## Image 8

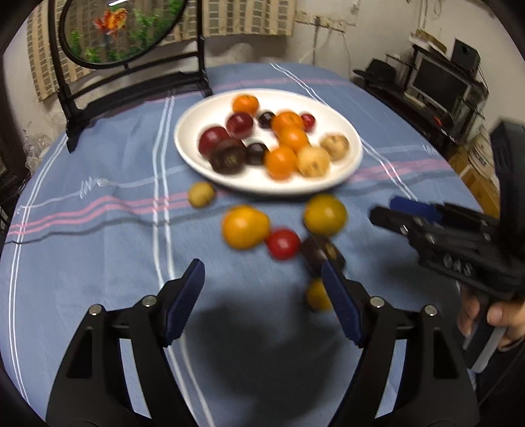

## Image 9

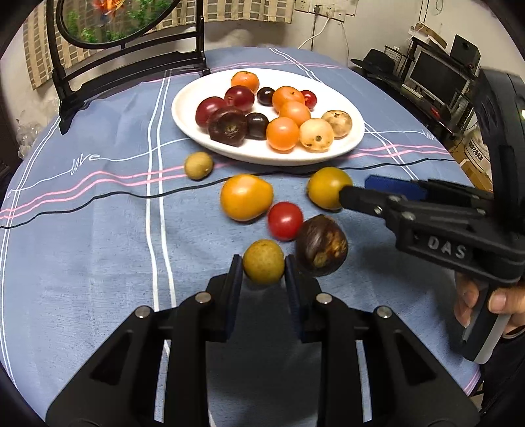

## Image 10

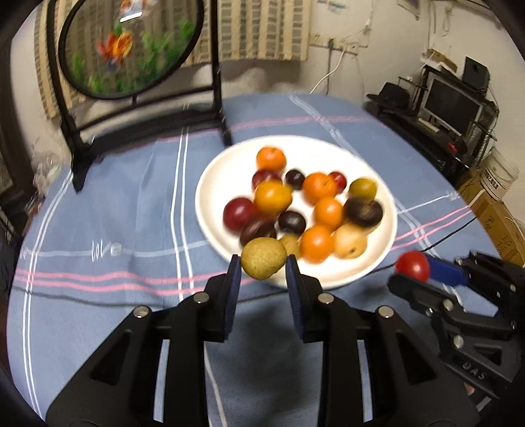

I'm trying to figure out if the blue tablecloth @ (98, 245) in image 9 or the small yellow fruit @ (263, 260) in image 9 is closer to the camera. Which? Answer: small yellow fruit
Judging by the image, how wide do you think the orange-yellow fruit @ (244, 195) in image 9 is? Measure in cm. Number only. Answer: 4.1
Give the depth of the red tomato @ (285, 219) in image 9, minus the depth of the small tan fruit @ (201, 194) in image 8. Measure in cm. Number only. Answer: -4.4
